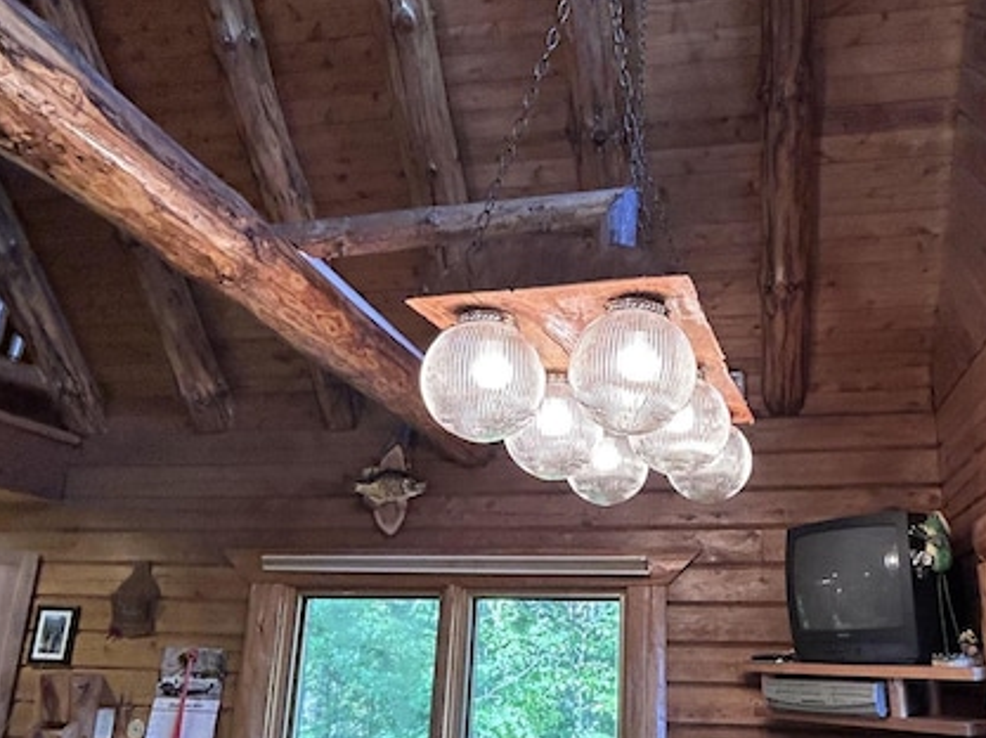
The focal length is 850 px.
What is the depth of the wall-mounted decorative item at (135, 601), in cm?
378.6
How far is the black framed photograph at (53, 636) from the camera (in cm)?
385.2
